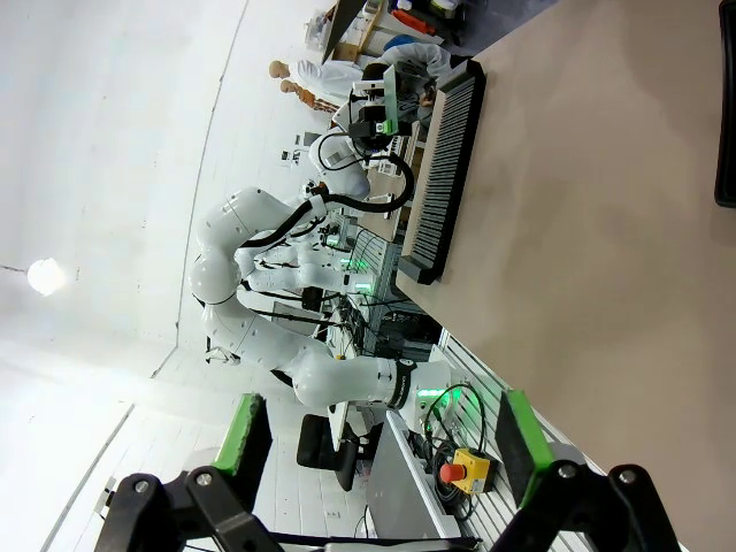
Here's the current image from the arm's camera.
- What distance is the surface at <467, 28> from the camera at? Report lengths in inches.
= 134.6
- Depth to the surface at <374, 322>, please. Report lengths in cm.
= 204.8
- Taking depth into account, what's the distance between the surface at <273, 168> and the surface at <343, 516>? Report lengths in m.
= 4.082
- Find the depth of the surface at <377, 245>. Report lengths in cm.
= 223.1
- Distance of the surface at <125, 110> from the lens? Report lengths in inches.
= 172.5
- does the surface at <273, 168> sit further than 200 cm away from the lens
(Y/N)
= Y.
